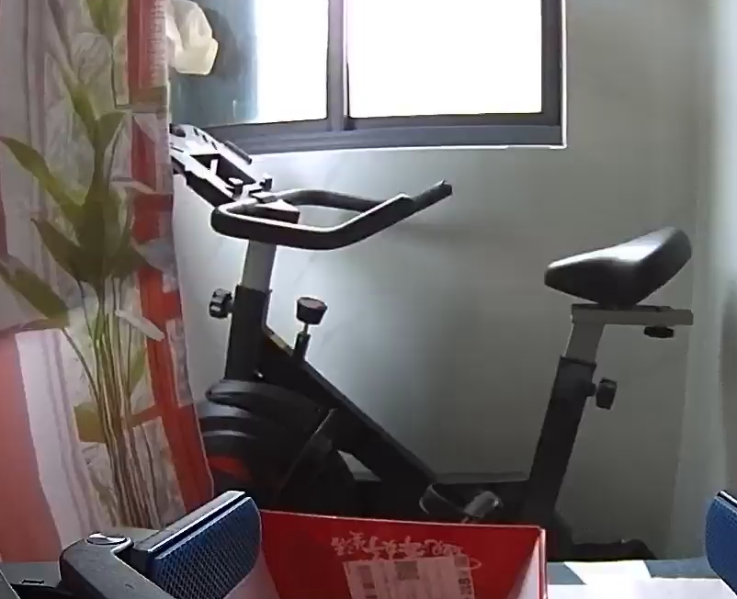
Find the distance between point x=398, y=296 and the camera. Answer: about 4.7 ft
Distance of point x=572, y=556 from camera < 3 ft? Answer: no
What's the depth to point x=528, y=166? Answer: about 4.3 ft
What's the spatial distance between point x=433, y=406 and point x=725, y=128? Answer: about 2.7 ft
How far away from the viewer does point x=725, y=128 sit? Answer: about 3.3 ft
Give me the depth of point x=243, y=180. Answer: about 3.8 ft
